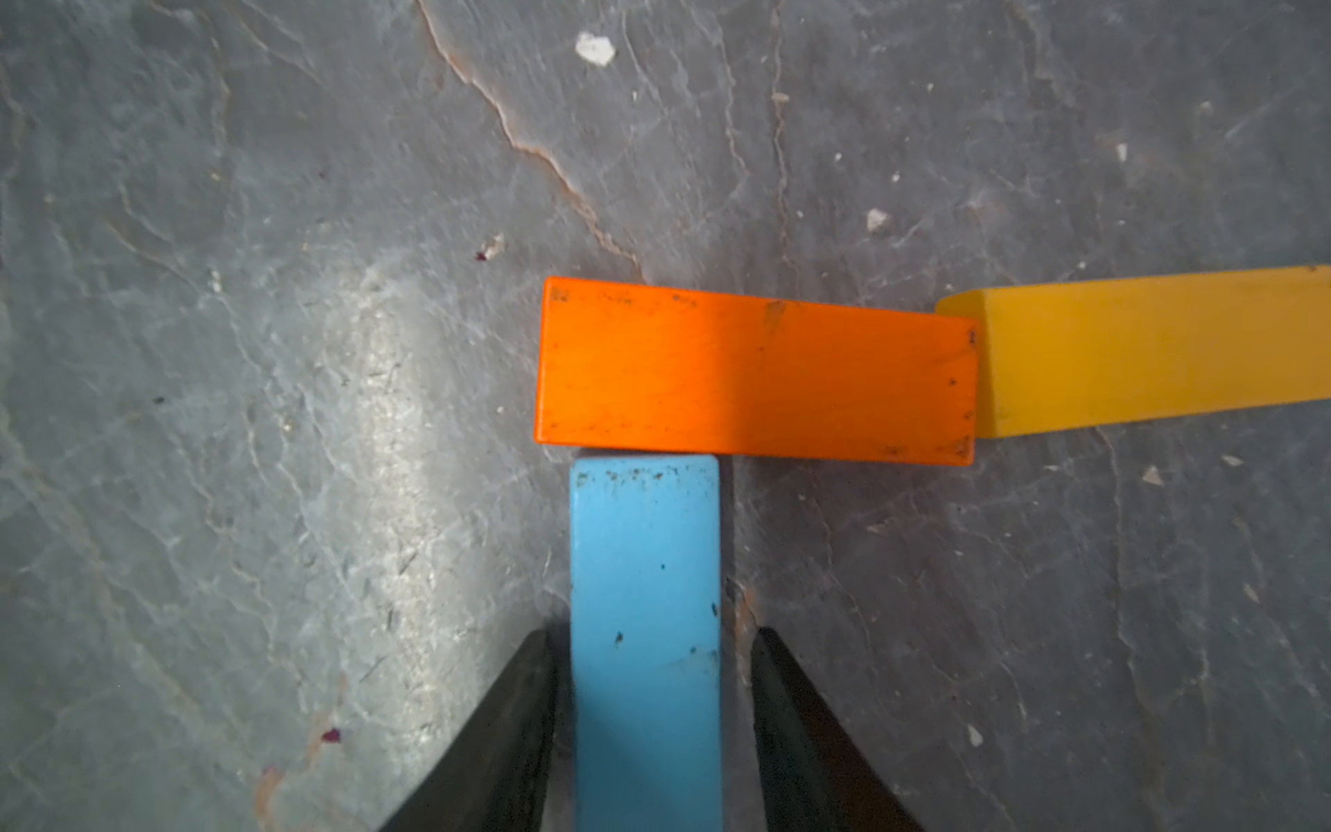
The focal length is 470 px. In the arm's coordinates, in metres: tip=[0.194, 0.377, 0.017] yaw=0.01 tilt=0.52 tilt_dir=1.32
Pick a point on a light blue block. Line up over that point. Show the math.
Light blue block: pixel (646, 548)
Where the gripper would land: (656, 669)
Error right in the image ≈ -0.004 m
Error up in the image ≈ 0.025 m
Image right, in the arm's axes = (cos(yaw), sin(yaw)) = (cos(0.01), sin(0.01)) = (1.000, 0.010)
Image up, in the arm's axes = (-sin(yaw), cos(yaw)) = (-0.010, 1.000)
Move = error right * image right + error up * image up = -0.004 * (1.000, 0.010) + 0.025 * (-0.010, 1.000) = (-0.004, 0.025) m
New position = tip + move = (0.194, 0.377) + (-0.004, 0.025) = (0.190, 0.402) m
Length of the move = sqrt((-0.004)^2 + 0.025^2) = 0.025 m
Lined up before the move (within 0.02 m)? 0.025 >= 0.02, so no
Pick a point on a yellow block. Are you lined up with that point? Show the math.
Yellow block: pixel (1153, 353)
Where the gripper would land: (656, 669)
Error right in the image ≈ 0.109 m
Error up in the image ≈ 0.062 m
Image right, in the arm's axes = (cos(yaw), sin(yaw)) = (cos(0.01), sin(0.01)) = (1.000, 0.010)
Image up, in the arm's axes = (-sin(yaw), cos(yaw)) = (-0.010, 1.000)
Move = error right * image right + error up * image up = 0.109 * (1.000, 0.010) + 0.062 * (-0.010, 1.000) = (0.108, 0.063) m
New position = tip + move = (0.194, 0.377) + (0.108, 0.063) = (0.302, 0.440) m
Length of the move = sqrt(0.108^2 + 0.063^2) = 0.125 m
Lined up (within 0.02 m)? 0.125 >= 0.02, so no
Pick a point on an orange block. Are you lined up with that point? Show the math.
Orange block: pixel (756, 371)
Where the gripper would land: (656, 669)
Error right in the image ≈ 0.018 m
Error up in the image ≈ 0.057 m
Image right, in the arm's axes = (cos(yaw), sin(yaw)) = (cos(0.01), sin(0.01)) = (1.000, 0.010)
Image up, in the arm's axes = (-sin(yaw), cos(yaw)) = (-0.010, 1.000)
Move = error right * image right + error up * image up = 0.018 * (1.000, 0.010) + 0.057 * (-0.010, 1.000) = (0.017, 0.057) m
New position = tip + move = (0.194, 0.377) + (0.017, 0.057) = (0.211, 0.434) m
Length of the move = sqrt(0.017^2 + 0.057^2) = 0.059 m
Lined up (within 0.02 m)? 0.059 >= 0.02, so no
